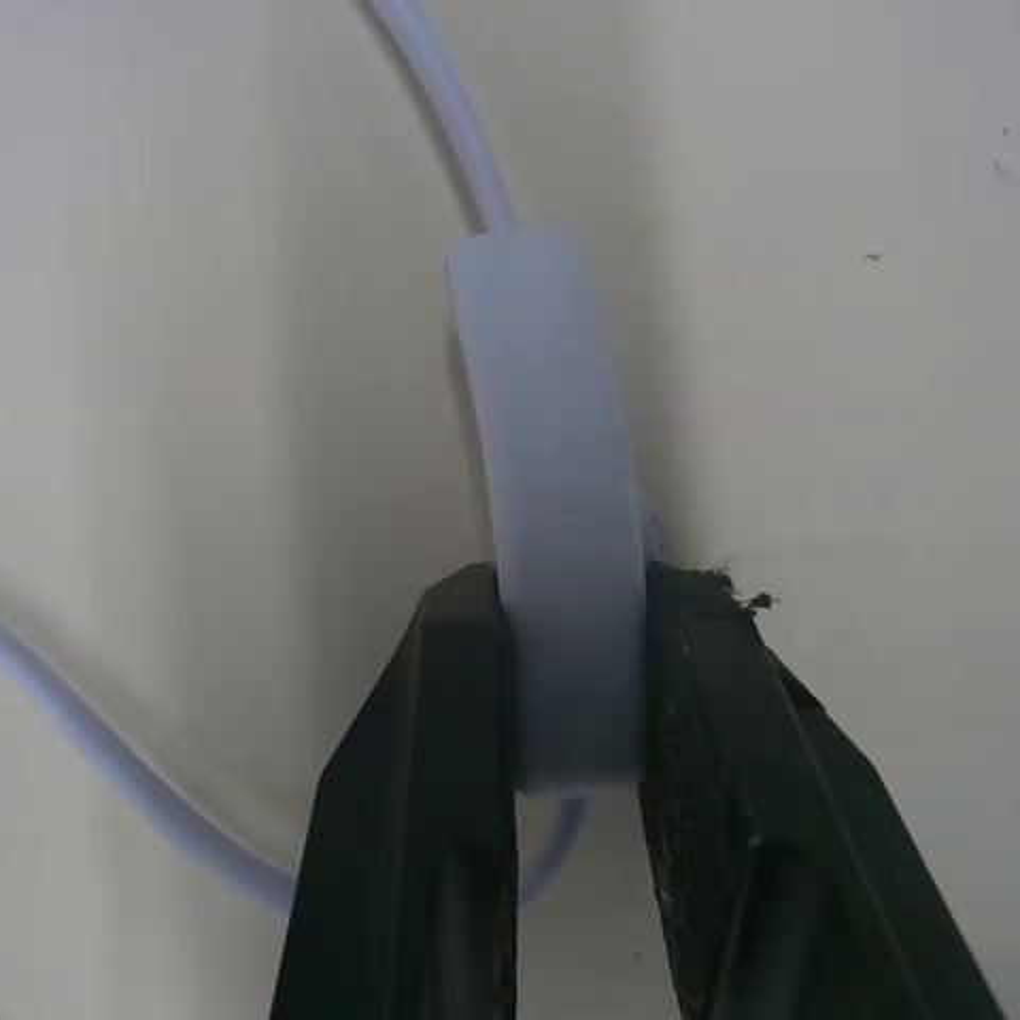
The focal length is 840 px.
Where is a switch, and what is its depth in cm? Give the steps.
Pixel: (551, 574)
Endpoints: (522, 230), (597, 786)
Span in the image = √((597 − 522)² + (786 − 230)²) = 561 px
True span ≈ 5.6 cm
Distance = focal length × true span ÷ span in the image = 840 × 5.6 ÷ 561 = 8.4 cm
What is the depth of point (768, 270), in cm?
10.2
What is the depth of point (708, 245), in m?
0.10
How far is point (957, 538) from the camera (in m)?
0.10
